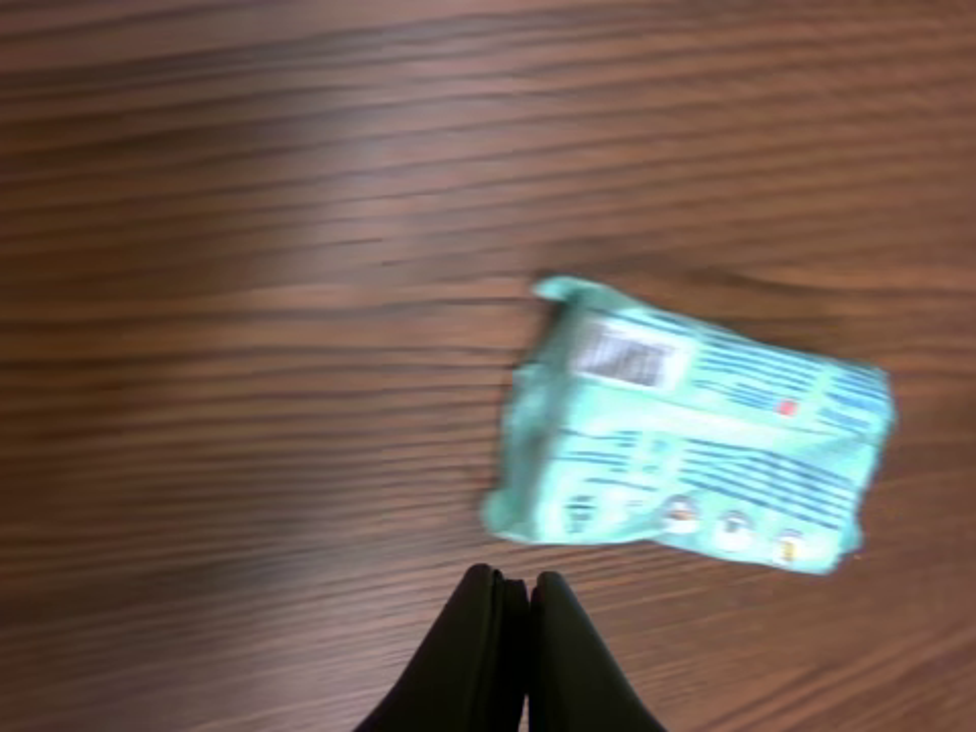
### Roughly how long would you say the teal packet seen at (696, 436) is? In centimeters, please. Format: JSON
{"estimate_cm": 11.6}

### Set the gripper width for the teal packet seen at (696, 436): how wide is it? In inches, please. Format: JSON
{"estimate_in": 2.7}

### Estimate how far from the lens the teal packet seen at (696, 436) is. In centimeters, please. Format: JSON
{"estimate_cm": 19.4}

